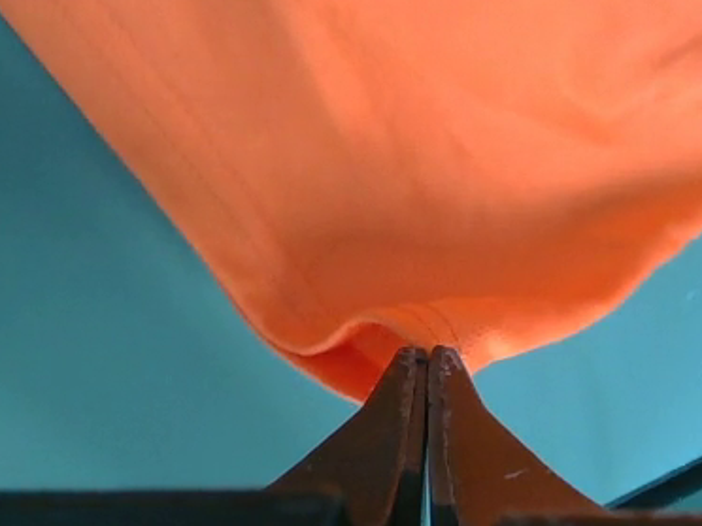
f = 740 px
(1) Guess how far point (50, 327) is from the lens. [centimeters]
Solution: around 20.2 cm
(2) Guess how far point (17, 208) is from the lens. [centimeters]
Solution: around 17.6 cm
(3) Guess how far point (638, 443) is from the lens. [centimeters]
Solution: around 33.8 cm
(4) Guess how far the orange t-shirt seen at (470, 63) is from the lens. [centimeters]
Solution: around 17.5 cm
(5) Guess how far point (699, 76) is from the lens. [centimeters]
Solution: around 19.0 cm
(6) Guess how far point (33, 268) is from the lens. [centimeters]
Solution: around 18.8 cm
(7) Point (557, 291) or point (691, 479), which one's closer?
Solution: point (557, 291)
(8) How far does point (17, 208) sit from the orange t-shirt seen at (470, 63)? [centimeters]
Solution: around 11.0 cm
